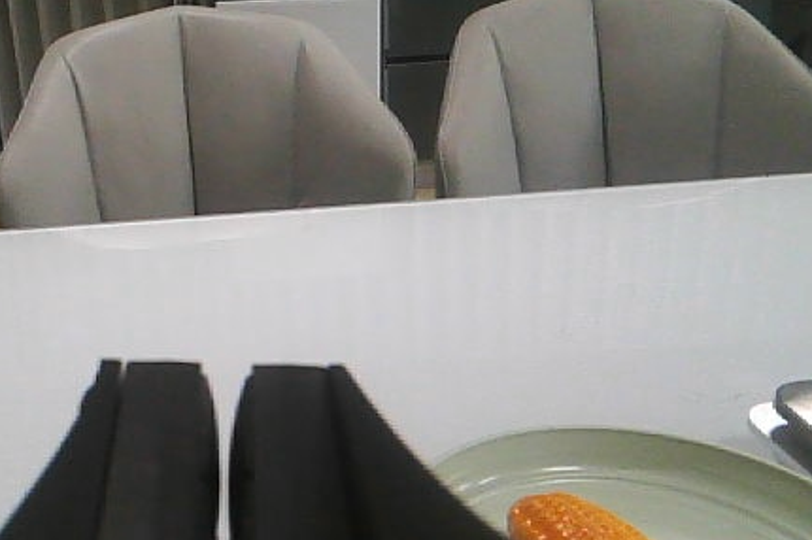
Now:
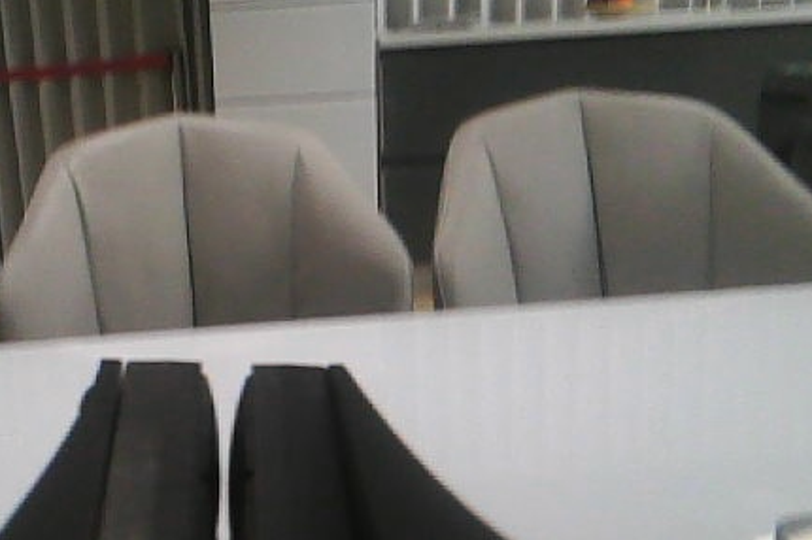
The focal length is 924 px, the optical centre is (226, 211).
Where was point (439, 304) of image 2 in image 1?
[441, 194]
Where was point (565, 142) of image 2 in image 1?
[575, 32]
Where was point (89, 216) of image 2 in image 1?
[89, 106]
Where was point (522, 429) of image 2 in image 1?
[522, 309]
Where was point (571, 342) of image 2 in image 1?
[574, 228]
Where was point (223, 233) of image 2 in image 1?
[225, 124]
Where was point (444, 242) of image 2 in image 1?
[448, 132]
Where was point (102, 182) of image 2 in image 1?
[101, 73]
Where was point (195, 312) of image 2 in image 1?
[196, 201]
